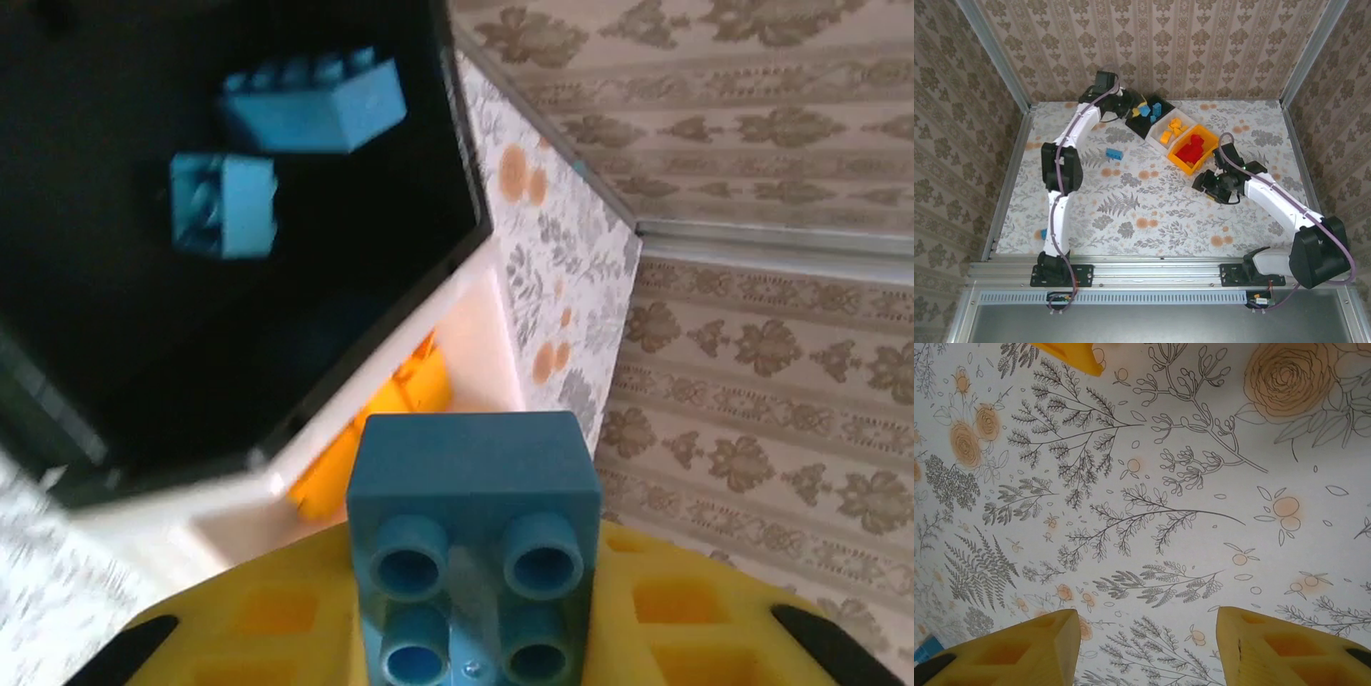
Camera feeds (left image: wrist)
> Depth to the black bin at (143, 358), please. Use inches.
approximately 8.0 in
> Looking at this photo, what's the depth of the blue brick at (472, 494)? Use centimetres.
approximately 6.5 cm
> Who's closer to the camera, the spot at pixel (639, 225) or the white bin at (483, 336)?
the white bin at (483, 336)
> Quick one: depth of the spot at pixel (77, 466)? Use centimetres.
approximately 15.4 cm
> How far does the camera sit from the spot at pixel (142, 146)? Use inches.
approximately 7.4 in
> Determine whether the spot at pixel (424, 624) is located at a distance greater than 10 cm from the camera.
no
